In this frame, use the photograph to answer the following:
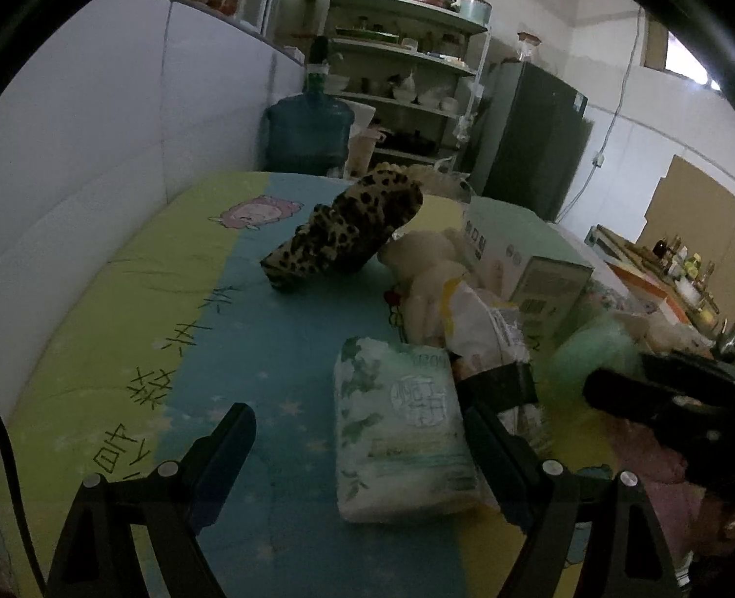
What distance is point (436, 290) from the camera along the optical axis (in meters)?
0.170

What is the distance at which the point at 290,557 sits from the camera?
75 mm

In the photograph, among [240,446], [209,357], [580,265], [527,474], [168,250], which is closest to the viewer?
[527,474]

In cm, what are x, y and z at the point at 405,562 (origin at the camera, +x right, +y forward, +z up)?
(1.5, 8.0, -9.9)

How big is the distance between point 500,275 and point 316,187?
0.826 ft

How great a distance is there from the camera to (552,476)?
61mm

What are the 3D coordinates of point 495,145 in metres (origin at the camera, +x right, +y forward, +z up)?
(0.798, 1.587, 0.980)

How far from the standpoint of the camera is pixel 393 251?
189 mm

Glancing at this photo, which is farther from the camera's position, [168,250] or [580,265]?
[168,250]

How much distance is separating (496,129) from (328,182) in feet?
5.734

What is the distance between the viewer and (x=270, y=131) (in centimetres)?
75.2

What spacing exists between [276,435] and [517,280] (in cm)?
15.1

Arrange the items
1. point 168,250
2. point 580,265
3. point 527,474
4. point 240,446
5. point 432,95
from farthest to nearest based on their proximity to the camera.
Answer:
point 432,95 > point 168,250 > point 580,265 > point 240,446 > point 527,474

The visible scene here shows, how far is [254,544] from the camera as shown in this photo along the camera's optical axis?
0.250ft

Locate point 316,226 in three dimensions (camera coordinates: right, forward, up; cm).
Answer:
(-2.8, 15.7, 3.9)

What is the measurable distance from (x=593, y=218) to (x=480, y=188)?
0.836m

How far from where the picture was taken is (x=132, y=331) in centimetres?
13.7

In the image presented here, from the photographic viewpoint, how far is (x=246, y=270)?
0.197 meters

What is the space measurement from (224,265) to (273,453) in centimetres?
14.3

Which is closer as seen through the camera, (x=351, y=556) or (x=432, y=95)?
(x=351, y=556)

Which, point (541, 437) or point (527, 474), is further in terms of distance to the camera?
point (541, 437)

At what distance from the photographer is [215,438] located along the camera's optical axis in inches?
3.12

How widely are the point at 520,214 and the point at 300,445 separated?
0.213m
